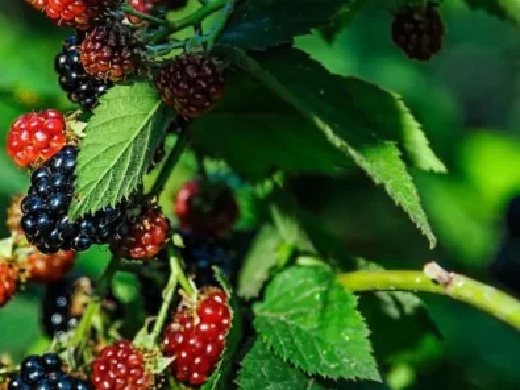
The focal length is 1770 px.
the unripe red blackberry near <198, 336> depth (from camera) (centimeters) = 35.3
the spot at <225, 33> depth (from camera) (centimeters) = 35.1
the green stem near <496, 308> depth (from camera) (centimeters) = 32.1
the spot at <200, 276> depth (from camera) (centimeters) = 37.2
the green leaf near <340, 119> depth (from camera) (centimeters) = 34.1
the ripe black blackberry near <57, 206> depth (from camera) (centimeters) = 33.1
